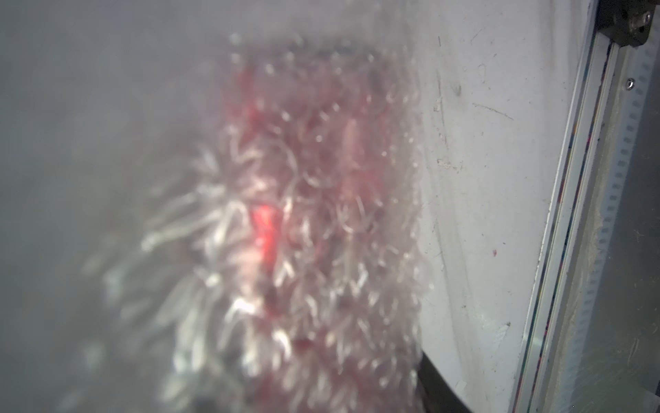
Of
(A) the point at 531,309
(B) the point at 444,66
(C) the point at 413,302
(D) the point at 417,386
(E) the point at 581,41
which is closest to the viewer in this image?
(D) the point at 417,386

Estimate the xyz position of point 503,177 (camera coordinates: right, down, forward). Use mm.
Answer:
(125, -18, 163)

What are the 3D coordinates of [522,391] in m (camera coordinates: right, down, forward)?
(0.202, 0.181, 0.237)

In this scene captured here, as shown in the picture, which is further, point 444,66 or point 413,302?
point 413,302

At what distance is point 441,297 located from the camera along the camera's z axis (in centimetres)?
15.8

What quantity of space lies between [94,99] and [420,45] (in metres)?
0.14

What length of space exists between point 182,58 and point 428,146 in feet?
0.39

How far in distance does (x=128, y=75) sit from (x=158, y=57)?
0.01 m

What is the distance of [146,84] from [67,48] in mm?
20

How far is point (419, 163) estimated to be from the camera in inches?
5.14

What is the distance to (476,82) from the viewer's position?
13.7 centimetres

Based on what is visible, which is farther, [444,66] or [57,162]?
[444,66]

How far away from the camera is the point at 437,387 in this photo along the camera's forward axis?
0.06 metres

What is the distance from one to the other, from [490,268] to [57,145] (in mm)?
241

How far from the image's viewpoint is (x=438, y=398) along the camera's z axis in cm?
6.1

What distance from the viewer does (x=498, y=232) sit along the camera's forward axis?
0.17m

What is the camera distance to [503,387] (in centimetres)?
22.0

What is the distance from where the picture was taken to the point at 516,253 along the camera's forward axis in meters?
0.19

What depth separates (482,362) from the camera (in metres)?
0.20

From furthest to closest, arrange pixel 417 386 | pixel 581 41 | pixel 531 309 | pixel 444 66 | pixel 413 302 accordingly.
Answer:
pixel 531 309, pixel 581 41, pixel 413 302, pixel 444 66, pixel 417 386

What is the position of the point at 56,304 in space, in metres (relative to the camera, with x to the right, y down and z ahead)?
(-0.094, 0.033, 0.080)
